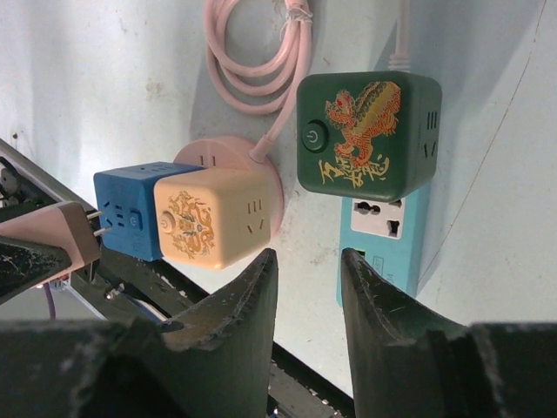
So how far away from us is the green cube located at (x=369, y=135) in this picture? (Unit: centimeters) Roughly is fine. About 16 centimeters.
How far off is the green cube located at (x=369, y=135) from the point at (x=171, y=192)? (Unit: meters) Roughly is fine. Around 0.14 meters, point to point.
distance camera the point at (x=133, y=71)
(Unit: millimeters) Somewhere near 362 millimeters.
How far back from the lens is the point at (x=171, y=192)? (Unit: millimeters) Approximately 241 millimeters.
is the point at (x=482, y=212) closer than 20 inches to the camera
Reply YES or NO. YES
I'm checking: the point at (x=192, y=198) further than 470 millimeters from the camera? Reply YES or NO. NO
